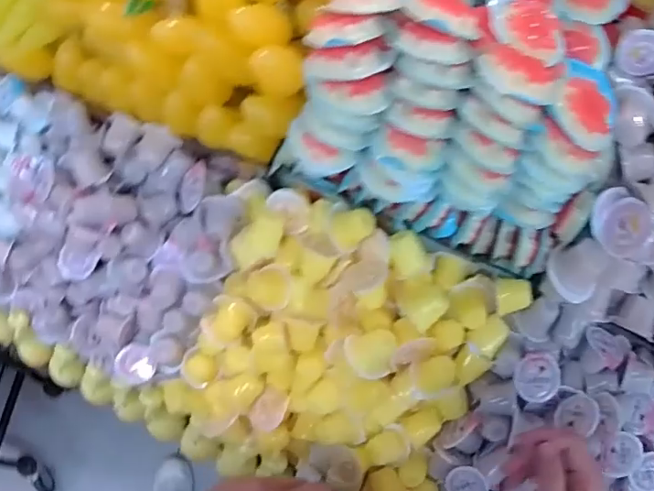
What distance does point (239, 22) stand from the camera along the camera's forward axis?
1.493 feet

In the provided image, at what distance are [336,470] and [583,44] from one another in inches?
19.47

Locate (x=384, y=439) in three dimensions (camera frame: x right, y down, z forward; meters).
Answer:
(0.064, 0.200, 0.565)

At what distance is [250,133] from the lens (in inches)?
20.90

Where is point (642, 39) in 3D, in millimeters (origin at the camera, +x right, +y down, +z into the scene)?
(301, -194, 442)

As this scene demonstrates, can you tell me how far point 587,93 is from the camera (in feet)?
1.41

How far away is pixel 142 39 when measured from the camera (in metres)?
0.49

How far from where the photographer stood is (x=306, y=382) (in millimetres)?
576

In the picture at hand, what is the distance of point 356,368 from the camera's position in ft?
1.73

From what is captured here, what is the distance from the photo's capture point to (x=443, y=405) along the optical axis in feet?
1.86

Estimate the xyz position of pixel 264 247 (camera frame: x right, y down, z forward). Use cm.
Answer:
(-6.4, 0.2, 57.4)

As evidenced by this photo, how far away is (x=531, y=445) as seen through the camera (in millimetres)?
420

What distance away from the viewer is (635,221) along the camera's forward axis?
448 millimetres
